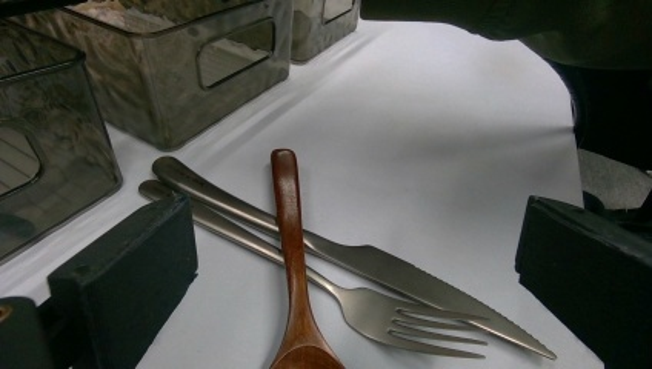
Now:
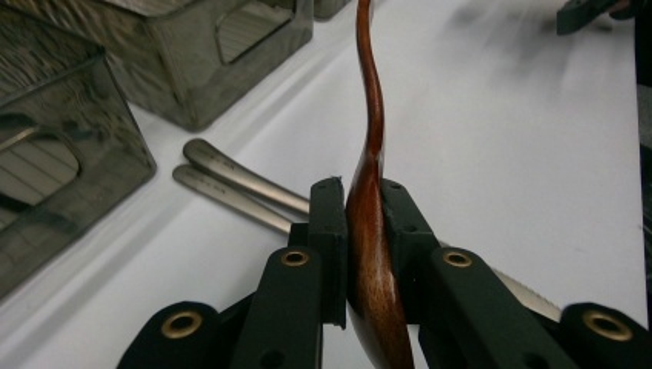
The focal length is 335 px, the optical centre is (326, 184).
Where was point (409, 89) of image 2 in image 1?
[377, 126]
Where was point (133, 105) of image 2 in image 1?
[106, 122]
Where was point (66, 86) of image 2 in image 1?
[40, 85]
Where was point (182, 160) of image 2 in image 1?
[150, 176]
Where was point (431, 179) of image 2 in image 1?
[396, 204]
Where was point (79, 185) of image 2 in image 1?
[34, 190]
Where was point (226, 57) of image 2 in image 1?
[205, 81]
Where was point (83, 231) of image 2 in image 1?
[33, 240]
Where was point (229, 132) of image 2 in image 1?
[201, 154]
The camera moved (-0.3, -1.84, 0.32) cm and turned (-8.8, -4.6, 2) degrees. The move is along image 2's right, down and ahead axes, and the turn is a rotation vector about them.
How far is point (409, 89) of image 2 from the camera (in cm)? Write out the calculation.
Match in image 1: (377, 126)
Lens distortion: small
With the camera's turn undone = (377, 126) rotated by (8.8, 4.6, -2) degrees = (405, 67)
Shift in y = 67 - 89 = -22 px
Pixels from centre = 67 - 184 = -117 px
Depth = (focal length * move down - pixels from centre * move ahead) / shift = (335 * (-1.84) - (-117) * 0.32) / (-22) = (-616.4 - (-37.44)) / (-22) = -578.96 / (-22) = 26.3 cm
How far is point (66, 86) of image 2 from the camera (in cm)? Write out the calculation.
Match in image 1: (40, 85)
Lens distortion: small
With the camera's turn undone = (40, 85) rotated by (8.8, 4.6, -2) degrees = (66, 44)
Shift in y = 44 - 86 = -42 px
Pixels from centre = 44 - 184 = -140 px
Depth = (focal length * move down - pixels from centre * move ahead) / shift = (335 * (-1.84) - (-140) * 0.32) / (-42) = (-616.4 - (-44.8)) / (-42) = -571.6 / (-42) = 13.6 cm
